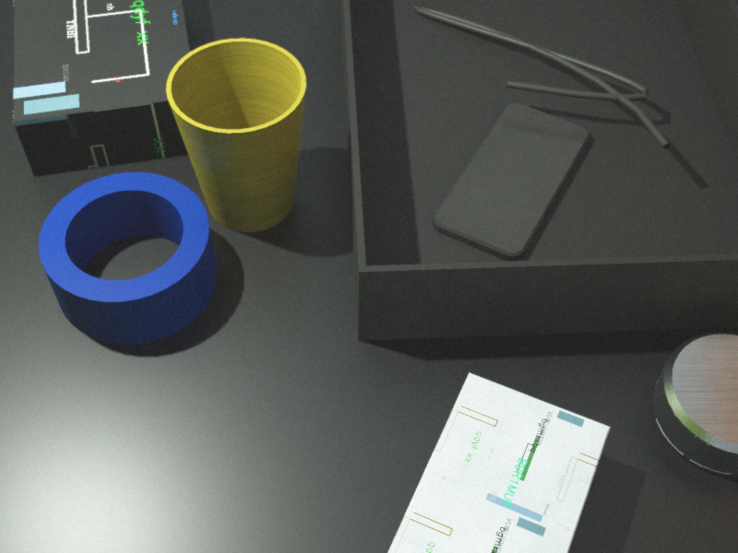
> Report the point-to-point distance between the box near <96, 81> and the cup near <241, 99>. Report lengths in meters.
0.111
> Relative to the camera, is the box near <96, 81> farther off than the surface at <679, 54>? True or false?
False
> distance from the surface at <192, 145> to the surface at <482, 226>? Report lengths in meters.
0.209
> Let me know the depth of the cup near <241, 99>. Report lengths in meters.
0.677
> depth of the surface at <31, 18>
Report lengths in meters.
0.739
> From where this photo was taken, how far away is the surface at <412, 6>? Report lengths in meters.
0.841
